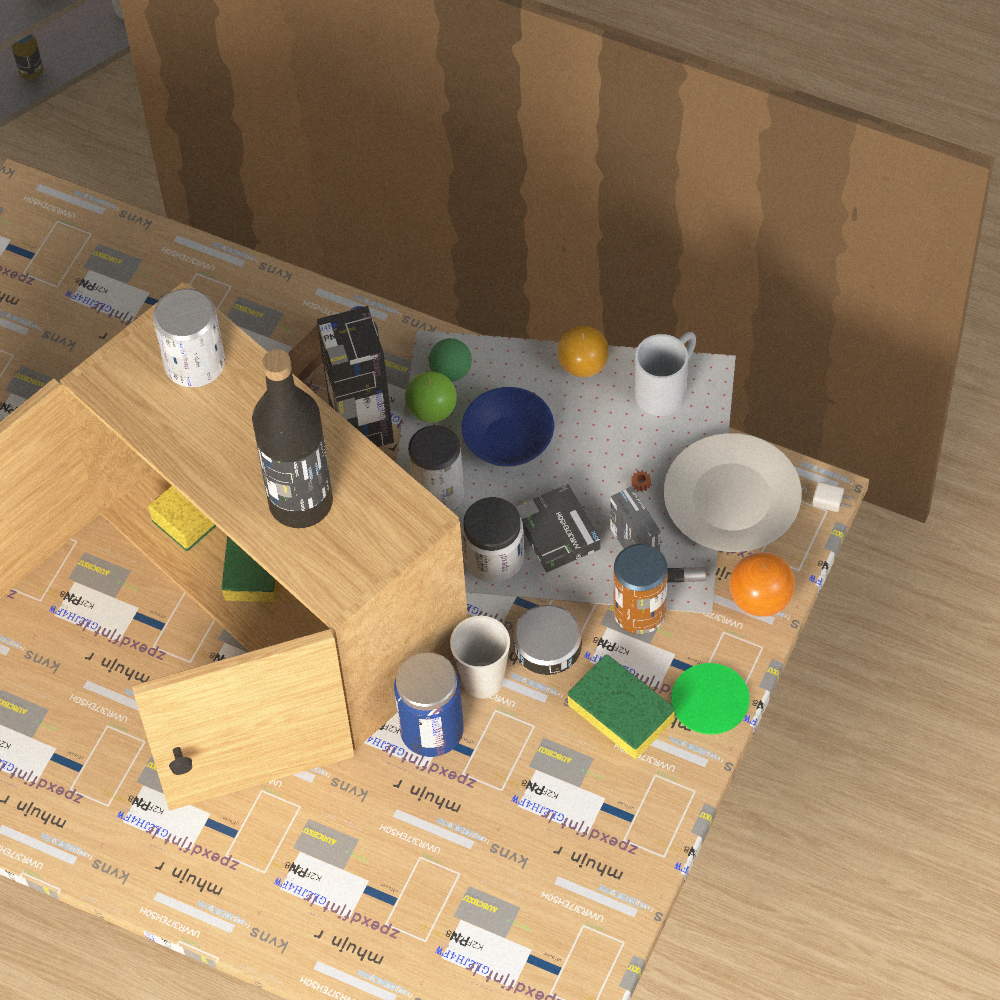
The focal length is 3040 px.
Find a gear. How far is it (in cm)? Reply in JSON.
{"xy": [640, 485], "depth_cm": 390.1}
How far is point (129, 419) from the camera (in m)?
3.618
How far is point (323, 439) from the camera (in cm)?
343.5
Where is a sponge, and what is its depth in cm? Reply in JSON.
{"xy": [621, 706], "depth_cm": 372.3}
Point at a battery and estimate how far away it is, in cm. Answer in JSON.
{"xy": [686, 574], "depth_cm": 382.9}
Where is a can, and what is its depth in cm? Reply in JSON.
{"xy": [640, 588], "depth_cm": 370.4}
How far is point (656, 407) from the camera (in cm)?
395.1
